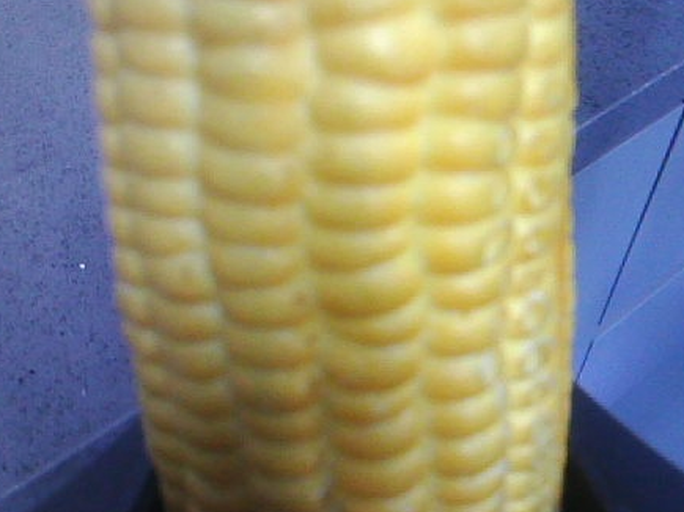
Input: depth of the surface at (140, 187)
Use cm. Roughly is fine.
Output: about 7 cm
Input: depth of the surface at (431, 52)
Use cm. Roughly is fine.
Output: about 6 cm
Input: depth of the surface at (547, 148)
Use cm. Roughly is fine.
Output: about 7 cm
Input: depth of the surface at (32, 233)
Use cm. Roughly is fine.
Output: about 42 cm
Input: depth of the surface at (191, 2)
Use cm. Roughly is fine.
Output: about 6 cm
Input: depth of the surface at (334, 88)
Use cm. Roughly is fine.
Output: about 6 cm
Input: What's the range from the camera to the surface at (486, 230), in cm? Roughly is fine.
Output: about 7 cm
